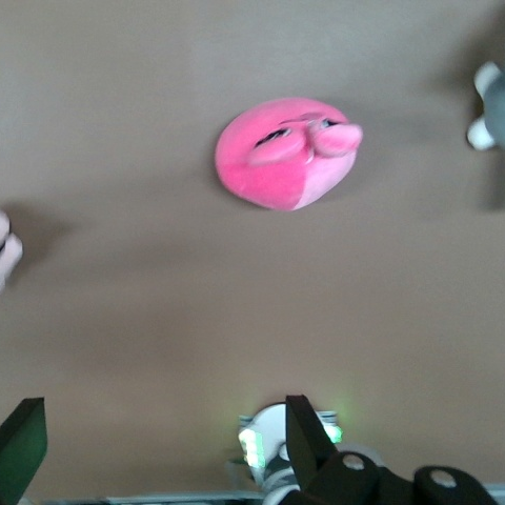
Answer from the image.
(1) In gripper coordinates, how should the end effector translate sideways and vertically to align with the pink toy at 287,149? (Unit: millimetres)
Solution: 122 mm right and 143 mm up
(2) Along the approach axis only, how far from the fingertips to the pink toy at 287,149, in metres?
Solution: about 0.320 m
